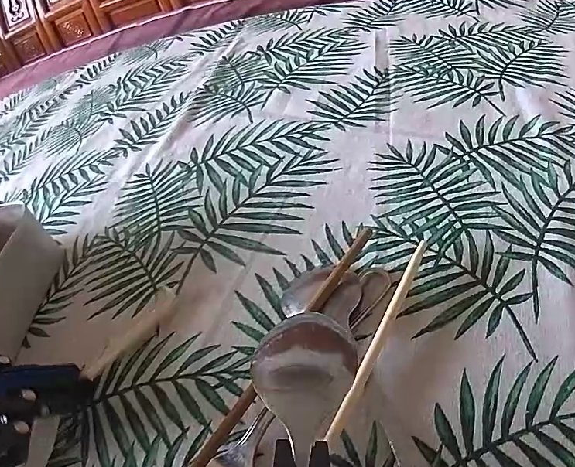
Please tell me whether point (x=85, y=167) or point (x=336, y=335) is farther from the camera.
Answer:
point (x=85, y=167)
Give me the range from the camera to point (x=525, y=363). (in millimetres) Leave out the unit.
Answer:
199
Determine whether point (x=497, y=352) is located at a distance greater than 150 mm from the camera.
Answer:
yes
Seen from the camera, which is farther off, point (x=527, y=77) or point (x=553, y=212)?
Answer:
point (x=527, y=77)
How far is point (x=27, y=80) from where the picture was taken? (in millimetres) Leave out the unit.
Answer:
1280
